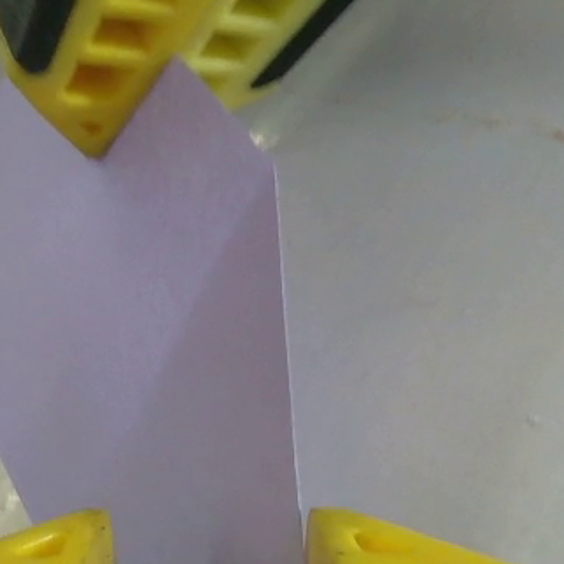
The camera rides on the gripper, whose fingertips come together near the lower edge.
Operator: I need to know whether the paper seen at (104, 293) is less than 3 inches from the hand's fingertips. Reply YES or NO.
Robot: YES
